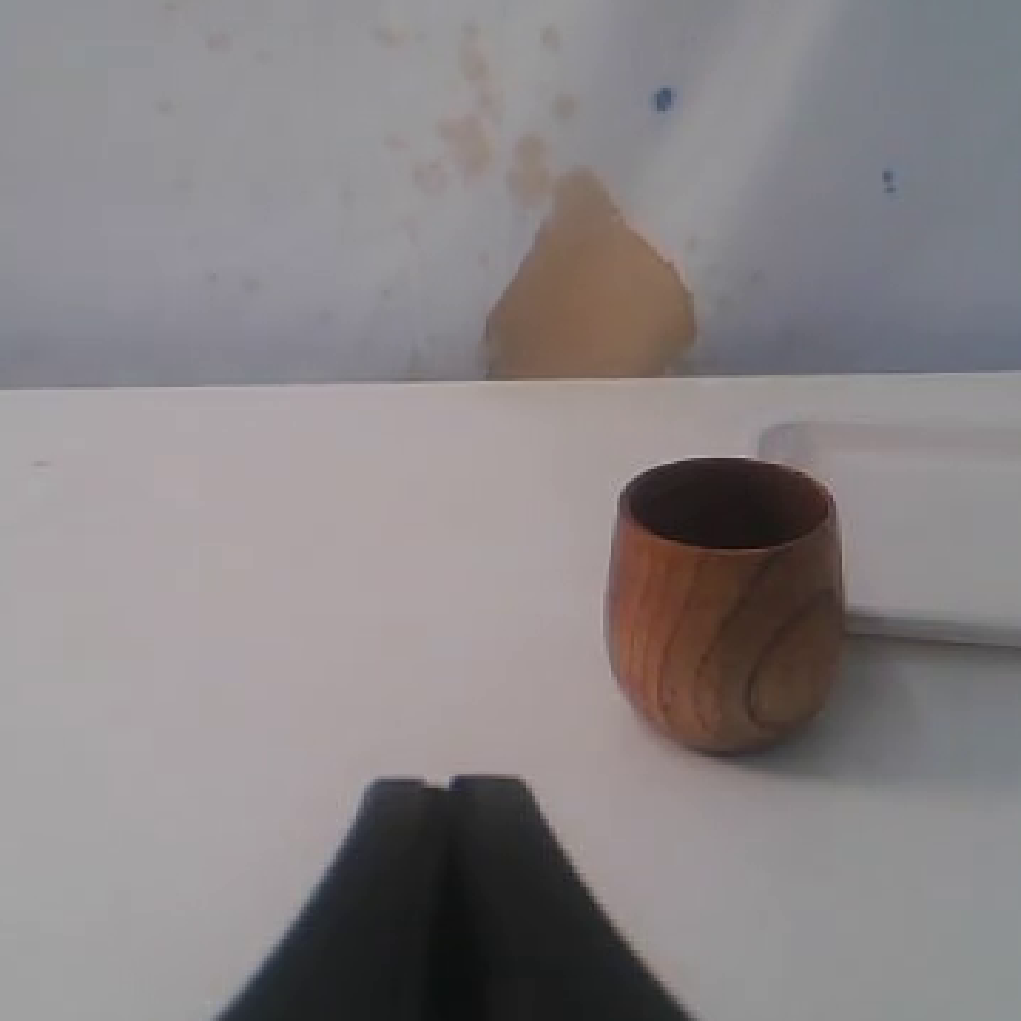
Prompt: What sign is the wooden cup's horizontal offset from centre if rightward counts as positive, positive or negative?
1: positive 2: negative
Response: 1

Prompt: Suppose I mirror this picture across its horizontal axis. Would the wooden cup then appear on the right or left?
1: left 2: right
Response: 2

